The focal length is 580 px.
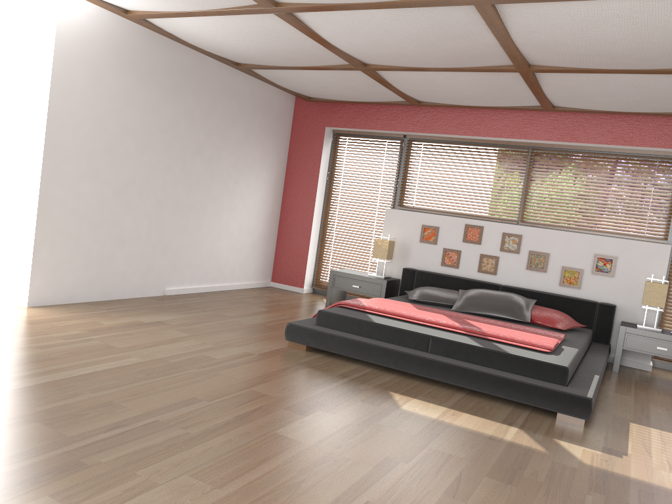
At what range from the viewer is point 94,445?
7.77 feet

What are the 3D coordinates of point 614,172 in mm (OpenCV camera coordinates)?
(2817, -806, 5885)

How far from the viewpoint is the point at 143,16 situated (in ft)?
14.7

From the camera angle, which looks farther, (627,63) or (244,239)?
(244,239)

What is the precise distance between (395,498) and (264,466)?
548 mm

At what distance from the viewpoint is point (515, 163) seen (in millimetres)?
6343

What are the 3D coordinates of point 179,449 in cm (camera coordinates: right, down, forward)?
(-66, 83, 244)

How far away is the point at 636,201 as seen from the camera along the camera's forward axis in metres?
5.84

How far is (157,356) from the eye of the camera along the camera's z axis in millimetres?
3750

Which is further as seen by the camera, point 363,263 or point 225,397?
point 363,263

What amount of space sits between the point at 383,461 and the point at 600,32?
272 centimetres

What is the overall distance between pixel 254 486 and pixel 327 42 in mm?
3412

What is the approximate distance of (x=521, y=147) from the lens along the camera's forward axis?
20.8ft

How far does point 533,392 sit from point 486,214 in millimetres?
3224

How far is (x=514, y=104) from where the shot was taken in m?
5.75

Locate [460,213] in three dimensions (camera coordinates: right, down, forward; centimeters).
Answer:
(141, -44, 660)

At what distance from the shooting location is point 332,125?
7.18 meters

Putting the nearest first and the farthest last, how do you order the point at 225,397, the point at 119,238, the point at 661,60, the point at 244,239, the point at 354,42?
the point at 225,397, the point at 661,60, the point at 354,42, the point at 119,238, the point at 244,239

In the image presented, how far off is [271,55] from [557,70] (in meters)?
2.32

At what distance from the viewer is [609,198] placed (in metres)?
5.95

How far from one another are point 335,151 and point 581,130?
2932 mm

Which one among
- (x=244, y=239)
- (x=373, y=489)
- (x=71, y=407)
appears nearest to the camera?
(x=373, y=489)

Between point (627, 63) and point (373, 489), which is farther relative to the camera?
point (627, 63)
